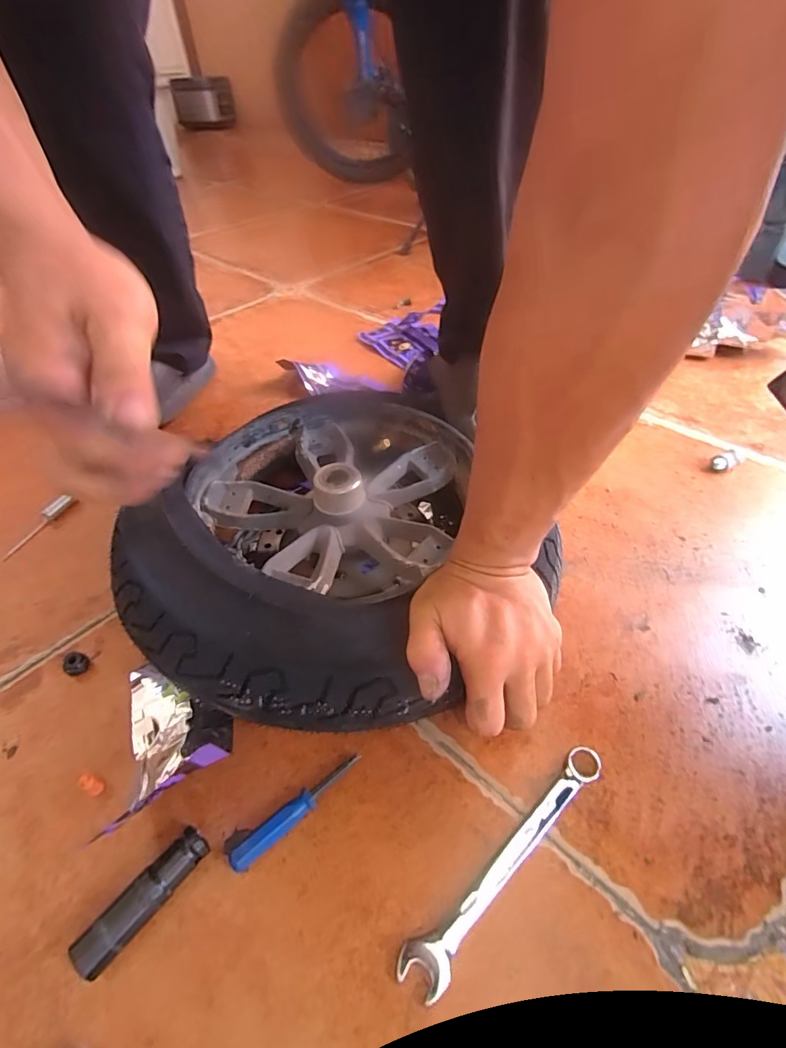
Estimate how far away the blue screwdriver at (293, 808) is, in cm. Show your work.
Opposite edges: (229, 865), (354, 754)
True span across the line of sight ≈ 10.9 cm
Span in the image = √((354 − 229)² + (865 − 754)²) = 167 px
Focal length ≈ 480 px
Depth = focal length × true span ÷ span in the image = 480 × 10.9 ÷ 167 = 31.3 cm
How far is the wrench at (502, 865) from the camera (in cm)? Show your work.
Opposite edges: (598, 755), (425, 995)
True span across the line of sight ≈ 18.0 cm
Span in the image = √((598 − 425)² + (995 − 755)²) = 296 px
Depth = focal length × true span ÷ span in the image = 480 × 18.0 ÷ 296 = 29.2 cm
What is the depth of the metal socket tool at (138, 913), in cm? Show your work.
Opposite edges: (201, 834), (75, 971)
True span across the line of sight ≈ 10.7 cm
Span in the image = √((201 − 75)² + (971 − 834)²) = 186 px
Depth = focal length × true span ÷ span in the image = 480 × 10.7 ÷ 186 = 27.6 cm
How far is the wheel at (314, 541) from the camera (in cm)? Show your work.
Opposite edges: (112, 530), (459, 530)
True span across the line of sight ≈ 30.3 cm
Span in the image = 459 − 112 = 347 px
Depth = focal length × true span ÷ span in the image = 480 × 30.3 ÷ 347 = 41.9 cm
